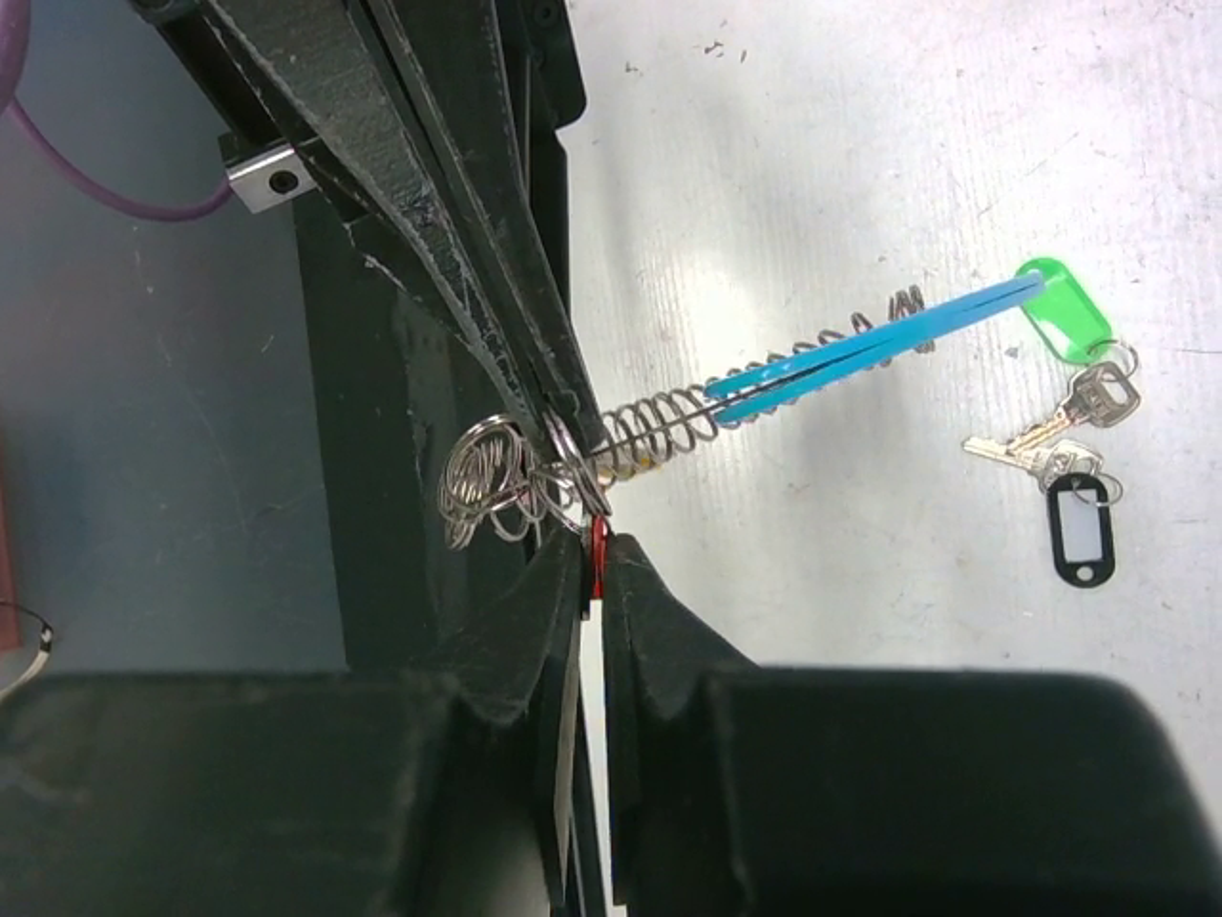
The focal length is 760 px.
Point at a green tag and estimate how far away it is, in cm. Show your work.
Pixel: (1062, 314)
Edges: (1025, 263), (1097, 360)
Size in pixels = √((1097 - 1025)² + (360 - 263)²) = 121 px
Physical size ≈ 4.9 cm
Distance = focal length · physical size / size in pixels = 760 · 4.9 / 121 = 30.8 cm
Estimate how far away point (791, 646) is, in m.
0.36
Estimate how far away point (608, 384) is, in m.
0.39
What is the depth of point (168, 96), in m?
0.50
